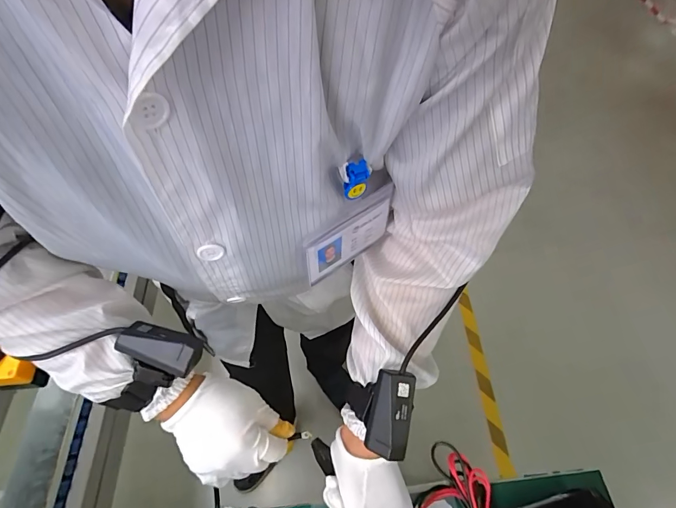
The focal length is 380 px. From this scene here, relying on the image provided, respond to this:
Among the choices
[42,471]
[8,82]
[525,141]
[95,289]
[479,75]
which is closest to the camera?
[8,82]

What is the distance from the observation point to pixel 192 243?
282 millimetres

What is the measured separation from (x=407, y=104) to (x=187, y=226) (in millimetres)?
166

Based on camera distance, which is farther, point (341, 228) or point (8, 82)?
point (341, 228)

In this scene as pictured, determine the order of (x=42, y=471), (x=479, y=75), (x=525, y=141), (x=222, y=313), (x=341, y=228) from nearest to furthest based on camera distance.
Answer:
(x=479, y=75), (x=525, y=141), (x=341, y=228), (x=222, y=313), (x=42, y=471)

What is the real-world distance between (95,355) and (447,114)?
35.8 cm

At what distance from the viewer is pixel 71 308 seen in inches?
13.37

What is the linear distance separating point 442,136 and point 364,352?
22.0cm

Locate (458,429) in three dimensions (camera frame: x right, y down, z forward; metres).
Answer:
(0.380, 0.553, 1.196)

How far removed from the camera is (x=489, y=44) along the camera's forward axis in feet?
0.68

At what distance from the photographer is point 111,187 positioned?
9.36 inches

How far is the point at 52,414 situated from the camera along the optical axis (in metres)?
0.87

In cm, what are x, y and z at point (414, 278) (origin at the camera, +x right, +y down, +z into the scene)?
(7.0, 2.3, 35.0)

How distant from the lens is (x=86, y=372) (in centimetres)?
33.6

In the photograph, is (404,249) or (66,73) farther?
(404,249)

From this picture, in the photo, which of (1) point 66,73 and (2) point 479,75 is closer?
(1) point 66,73

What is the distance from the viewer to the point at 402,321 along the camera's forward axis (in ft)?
1.18

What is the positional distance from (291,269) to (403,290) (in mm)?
108

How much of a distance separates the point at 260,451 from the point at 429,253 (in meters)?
0.25

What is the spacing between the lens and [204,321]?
1.951ft

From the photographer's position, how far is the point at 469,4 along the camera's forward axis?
17.5 cm

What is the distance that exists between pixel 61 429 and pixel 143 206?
0.87 metres

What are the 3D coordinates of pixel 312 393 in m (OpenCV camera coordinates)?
(-0.081, 0.444, 1.209)
